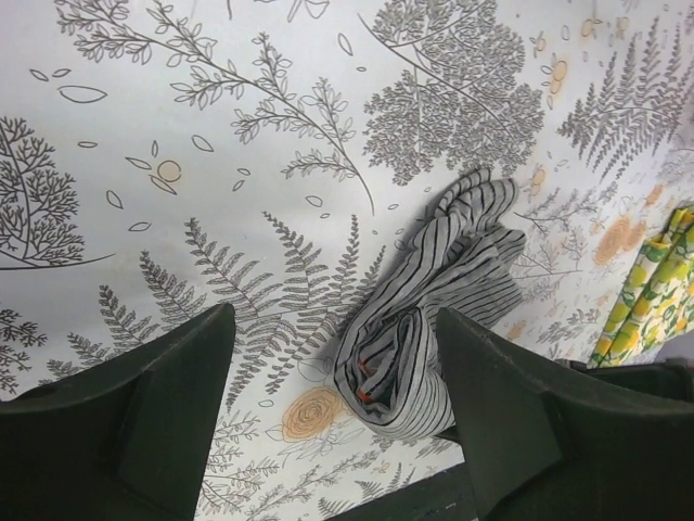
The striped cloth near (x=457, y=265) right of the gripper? Yes
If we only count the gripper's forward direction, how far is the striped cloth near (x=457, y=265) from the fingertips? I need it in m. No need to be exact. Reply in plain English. In the pointing direction, the distance still to close between the jaws and the striped cloth near (x=457, y=265) is 0.06 m.
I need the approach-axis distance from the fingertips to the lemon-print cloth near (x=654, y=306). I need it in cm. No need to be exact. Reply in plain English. Only counting the approach direction, the lemon-print cloth near (x=654, y=306) is forward of the fingertip plane by 16 cm.
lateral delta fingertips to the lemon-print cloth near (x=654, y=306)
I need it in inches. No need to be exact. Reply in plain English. Centering the tool tip on the lemon-print cloth near (x=654, y=306) calls for a sideways translation of 13 in right.
